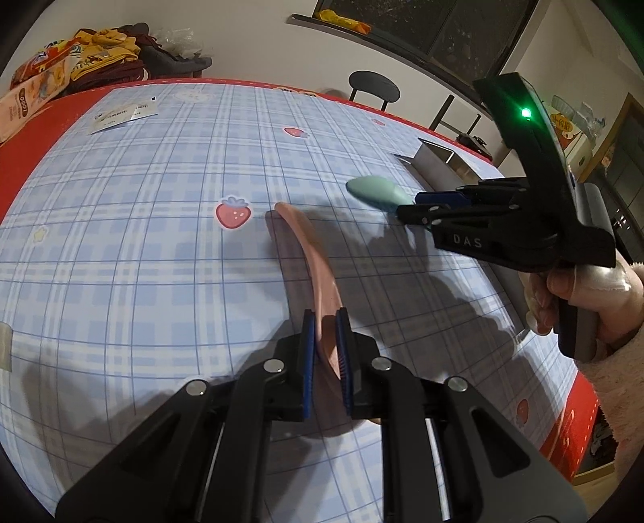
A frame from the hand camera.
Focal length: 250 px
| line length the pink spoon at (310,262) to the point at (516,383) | 21cm |
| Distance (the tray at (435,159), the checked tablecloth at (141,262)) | 33cm |
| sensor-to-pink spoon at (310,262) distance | 14cm |
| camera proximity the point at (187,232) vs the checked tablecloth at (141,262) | The checked tablecloth at (141,262) |
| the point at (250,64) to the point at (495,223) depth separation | 70cm |
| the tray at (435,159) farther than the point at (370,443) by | 18cm |
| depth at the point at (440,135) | 56cm |
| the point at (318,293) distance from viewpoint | 13cm |
